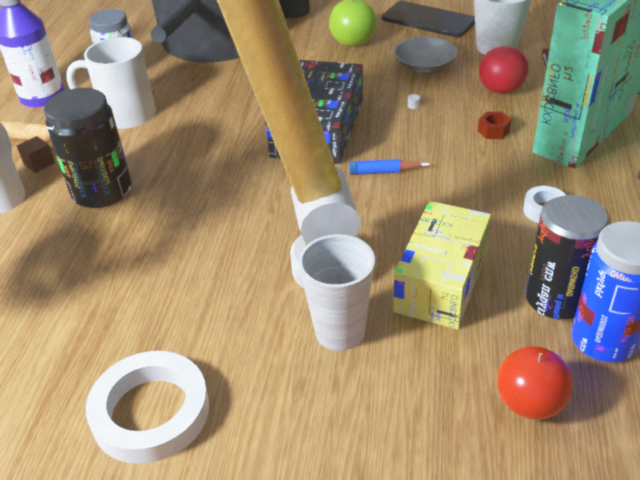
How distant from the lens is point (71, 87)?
110.9cm

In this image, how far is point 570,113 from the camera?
94.9 centimetres

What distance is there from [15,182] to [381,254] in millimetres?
481

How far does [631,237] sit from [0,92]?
976mm

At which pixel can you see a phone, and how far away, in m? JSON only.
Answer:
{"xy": [429, 18], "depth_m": 1.311}

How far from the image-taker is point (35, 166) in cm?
103.9

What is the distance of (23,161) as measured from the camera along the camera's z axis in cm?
105.3

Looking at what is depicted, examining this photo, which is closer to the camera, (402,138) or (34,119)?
(402,138)

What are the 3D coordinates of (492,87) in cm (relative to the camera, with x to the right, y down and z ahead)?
(25.2, -22.3, 111.2)

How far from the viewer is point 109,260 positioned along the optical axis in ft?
2.969

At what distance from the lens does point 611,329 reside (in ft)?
2.361

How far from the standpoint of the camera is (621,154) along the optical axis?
101.0cm

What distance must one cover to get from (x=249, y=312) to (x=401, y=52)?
0.579 meters

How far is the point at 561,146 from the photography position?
985 millimetres

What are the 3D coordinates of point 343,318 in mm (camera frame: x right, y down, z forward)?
(23, 77, 744)

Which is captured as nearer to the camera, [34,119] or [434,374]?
[434,374]

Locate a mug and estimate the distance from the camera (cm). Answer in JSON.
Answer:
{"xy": [119, 79], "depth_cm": 106.4}

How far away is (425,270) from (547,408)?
183 millimetres

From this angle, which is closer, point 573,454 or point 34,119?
point 573,454
